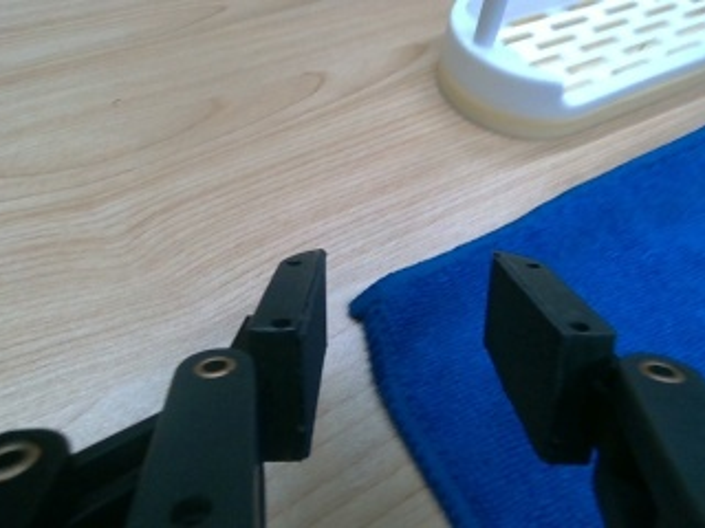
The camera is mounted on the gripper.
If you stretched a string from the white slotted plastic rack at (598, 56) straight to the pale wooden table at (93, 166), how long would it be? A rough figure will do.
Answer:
19 centimeters
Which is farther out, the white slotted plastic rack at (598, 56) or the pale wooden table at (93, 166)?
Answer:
the white slotted plastic rack
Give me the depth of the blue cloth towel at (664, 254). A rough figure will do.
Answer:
15 centimeters
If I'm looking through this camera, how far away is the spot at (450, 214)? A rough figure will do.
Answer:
16 centimeters
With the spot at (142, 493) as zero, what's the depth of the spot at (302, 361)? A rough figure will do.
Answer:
3 centimeters
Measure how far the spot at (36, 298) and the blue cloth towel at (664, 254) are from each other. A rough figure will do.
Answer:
19 centimeters
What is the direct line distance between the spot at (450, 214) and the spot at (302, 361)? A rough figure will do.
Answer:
10 centimeters
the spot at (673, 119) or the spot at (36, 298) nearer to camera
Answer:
the spot at (36, 298)
